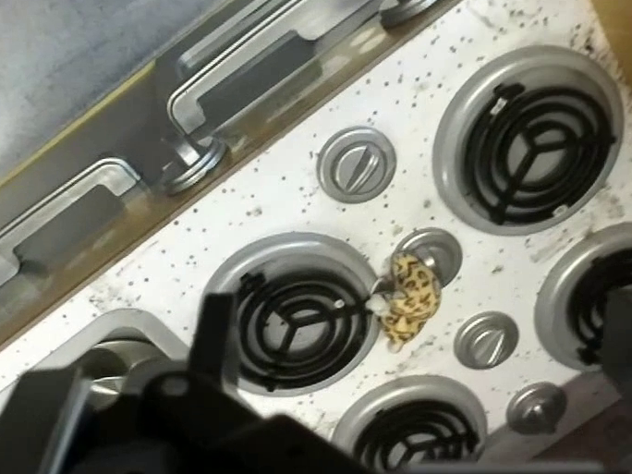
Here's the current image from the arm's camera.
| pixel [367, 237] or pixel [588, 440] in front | pixel [367, 237] |
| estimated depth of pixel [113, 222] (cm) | 51.0 |
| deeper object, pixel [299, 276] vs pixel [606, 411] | pixel [606, 411] |
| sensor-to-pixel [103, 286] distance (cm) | 44.9 |
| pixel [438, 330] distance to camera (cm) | 52.1 |
